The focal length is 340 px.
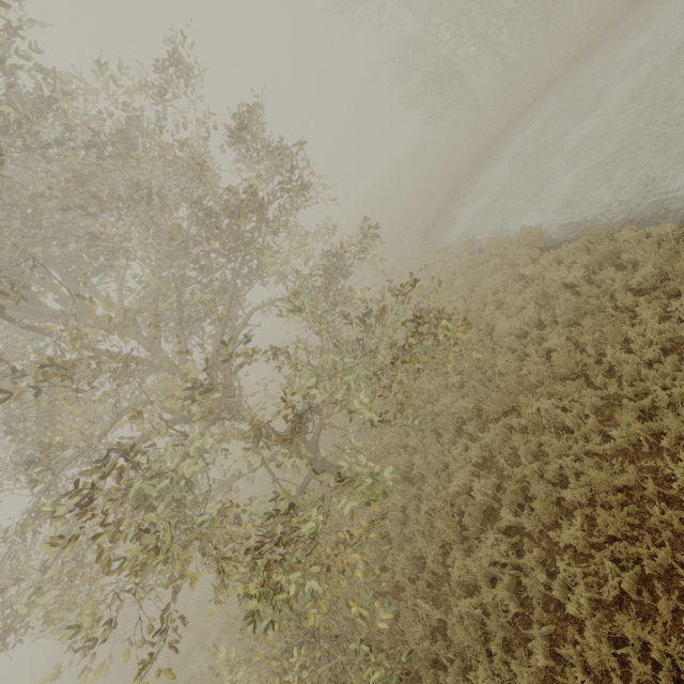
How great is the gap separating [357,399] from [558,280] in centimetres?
678

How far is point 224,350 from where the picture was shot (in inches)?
209

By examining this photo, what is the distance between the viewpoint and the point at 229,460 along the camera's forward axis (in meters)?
20.5

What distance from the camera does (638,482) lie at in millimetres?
5527

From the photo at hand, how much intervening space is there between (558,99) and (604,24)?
18.7 feet

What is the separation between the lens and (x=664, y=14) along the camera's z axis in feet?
47.4

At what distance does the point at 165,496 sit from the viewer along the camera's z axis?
3.26 m

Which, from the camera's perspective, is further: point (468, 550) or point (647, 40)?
point (647, 40)

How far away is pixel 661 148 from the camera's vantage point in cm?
1005

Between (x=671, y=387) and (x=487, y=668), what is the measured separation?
5.40 m

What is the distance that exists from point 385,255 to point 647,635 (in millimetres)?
19599

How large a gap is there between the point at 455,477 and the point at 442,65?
27321mm

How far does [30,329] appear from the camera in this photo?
5551mm

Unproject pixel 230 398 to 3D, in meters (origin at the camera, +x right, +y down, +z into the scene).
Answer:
(-1.90, 0.95, 5.81)

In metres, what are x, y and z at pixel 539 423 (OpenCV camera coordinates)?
(4.14, 1.72, 7.19)

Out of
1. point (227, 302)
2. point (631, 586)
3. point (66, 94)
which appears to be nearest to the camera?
point (631, 586)

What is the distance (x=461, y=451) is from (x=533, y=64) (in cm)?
2728

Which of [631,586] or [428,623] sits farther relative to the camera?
[428,623]

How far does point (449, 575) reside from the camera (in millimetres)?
6918

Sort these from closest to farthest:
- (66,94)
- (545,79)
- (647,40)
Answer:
(66,94) < (647,40) < (545,79)

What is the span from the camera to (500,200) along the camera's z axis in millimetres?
15531

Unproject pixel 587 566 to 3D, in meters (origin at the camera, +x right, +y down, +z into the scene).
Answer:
(3.85, 3.54, 5.38)
